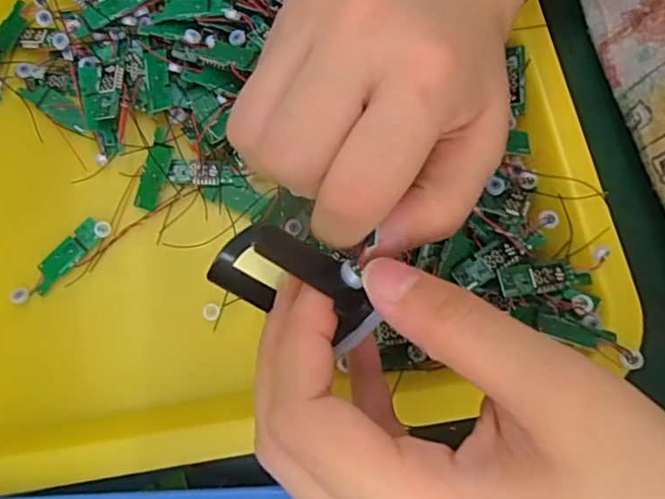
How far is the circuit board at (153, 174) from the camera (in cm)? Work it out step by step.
Edge pixels: (166, 128), (145, 212)
Physical span ≈ 4.3 cm
Span in the image = √((166 - 145)² + (212 - 128)²) = 87 px
Focal length ≈ 570 px
Distance from the camera = focal length × physical span / span in the image = 570 × 4.3 / 87 = 28.2 cm
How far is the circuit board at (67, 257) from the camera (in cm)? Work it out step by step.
Edge pixels: (34, 287), (95, 228)
Physical span ≈ 4.1 cm
Span in the image = √((95 - 34)² + (287 - 228)²) = 85 px
Distance from the camera = focal length × physical span / span in the image = 570 × 4.1 / 85 = 27.5 cm
